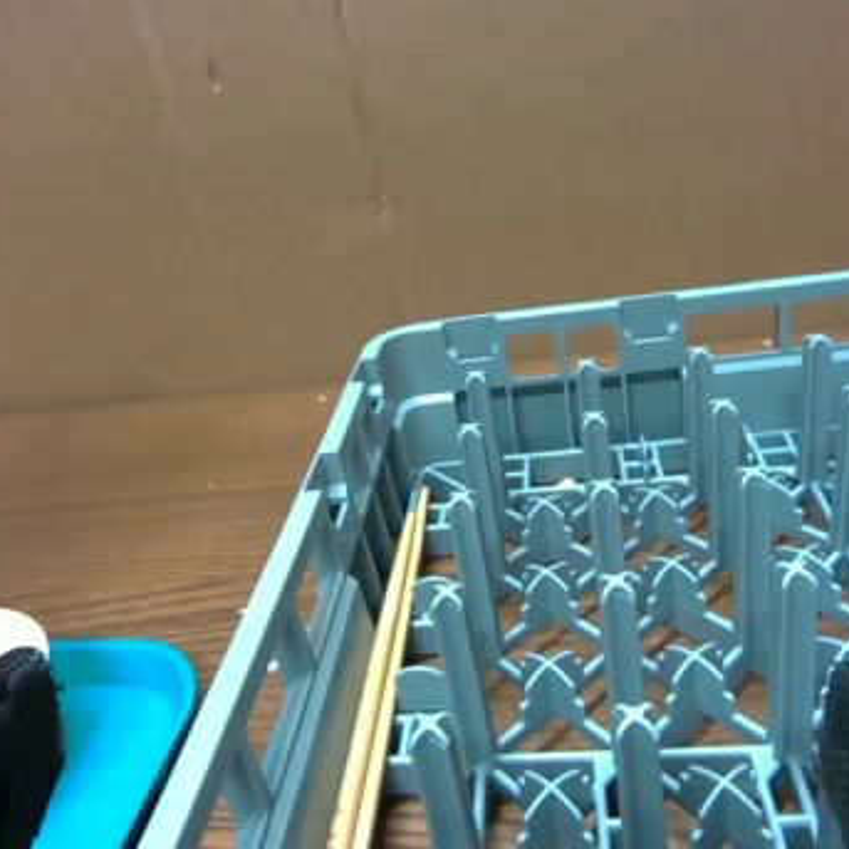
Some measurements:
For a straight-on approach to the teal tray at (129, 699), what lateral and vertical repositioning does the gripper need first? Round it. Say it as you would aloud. left fourteen centimetres, down twenty-one centimetres
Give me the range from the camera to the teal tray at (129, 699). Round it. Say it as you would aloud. thirty-seven centimetres
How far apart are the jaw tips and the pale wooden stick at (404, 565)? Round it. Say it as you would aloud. twenty-eight centimetres
